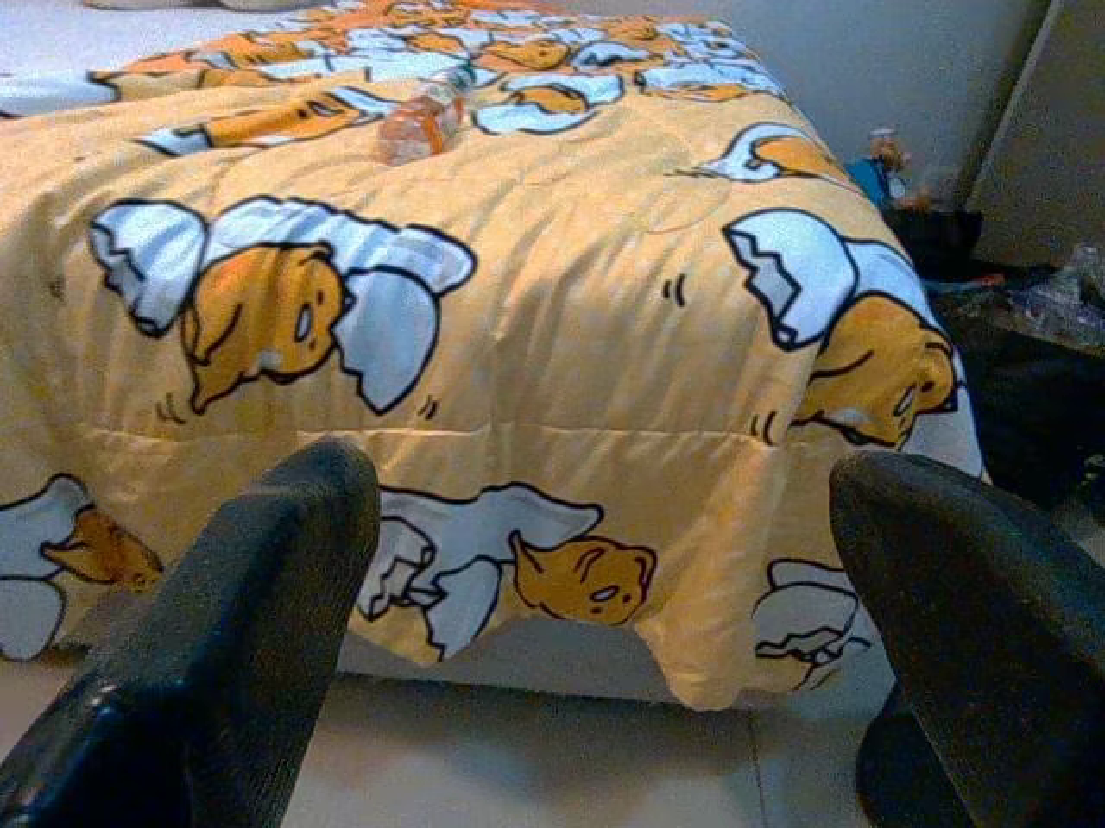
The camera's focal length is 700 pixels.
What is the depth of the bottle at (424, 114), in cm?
62.4
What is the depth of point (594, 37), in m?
1.219
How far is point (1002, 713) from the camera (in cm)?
7.0
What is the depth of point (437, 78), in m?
0.788
